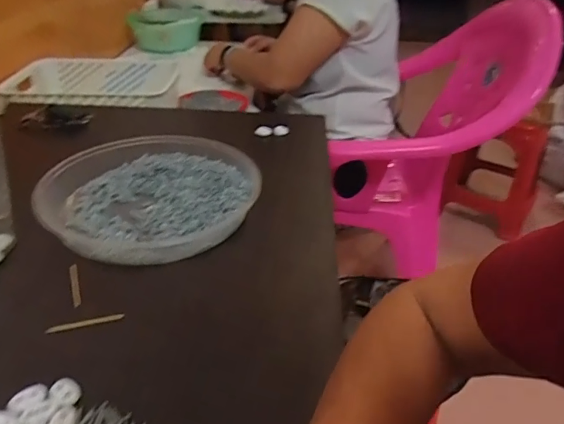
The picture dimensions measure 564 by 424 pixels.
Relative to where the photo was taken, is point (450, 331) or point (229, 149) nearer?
point (450, 331)

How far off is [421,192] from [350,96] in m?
0.331

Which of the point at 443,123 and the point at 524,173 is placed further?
the point at 524,173

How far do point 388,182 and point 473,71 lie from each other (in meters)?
0.373

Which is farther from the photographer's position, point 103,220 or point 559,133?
point 559,133

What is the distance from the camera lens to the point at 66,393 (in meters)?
0.320

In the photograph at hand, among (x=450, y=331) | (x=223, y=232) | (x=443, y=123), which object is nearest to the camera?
(x=450, y=331)

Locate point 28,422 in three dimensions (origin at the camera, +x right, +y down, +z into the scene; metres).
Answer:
(-0.167, 0.139, 0.303)

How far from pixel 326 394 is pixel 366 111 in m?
0.914

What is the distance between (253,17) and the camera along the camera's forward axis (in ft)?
5.427

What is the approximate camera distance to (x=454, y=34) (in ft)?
3.920

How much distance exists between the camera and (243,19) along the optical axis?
1.640 meters

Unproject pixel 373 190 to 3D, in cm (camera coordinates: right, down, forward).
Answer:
(22.9, -5.3, 114.7)

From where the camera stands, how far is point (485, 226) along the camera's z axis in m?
1.806

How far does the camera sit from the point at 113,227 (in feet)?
1.589

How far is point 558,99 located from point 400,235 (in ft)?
3.598

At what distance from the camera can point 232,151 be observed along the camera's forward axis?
1.912 ft

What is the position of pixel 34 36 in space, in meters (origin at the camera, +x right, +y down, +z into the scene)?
(-0.828, -0.589, 1.539)

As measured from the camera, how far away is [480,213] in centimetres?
179.3

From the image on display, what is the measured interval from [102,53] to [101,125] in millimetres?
1175

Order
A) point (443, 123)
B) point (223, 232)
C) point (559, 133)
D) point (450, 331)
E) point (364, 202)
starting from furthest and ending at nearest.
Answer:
point (559, 133) > point (443, 123) > point (364, 202) > point (223, 232) > point (450, 331)

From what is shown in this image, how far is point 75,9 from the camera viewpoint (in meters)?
1.515

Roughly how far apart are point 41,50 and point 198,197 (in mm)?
1393
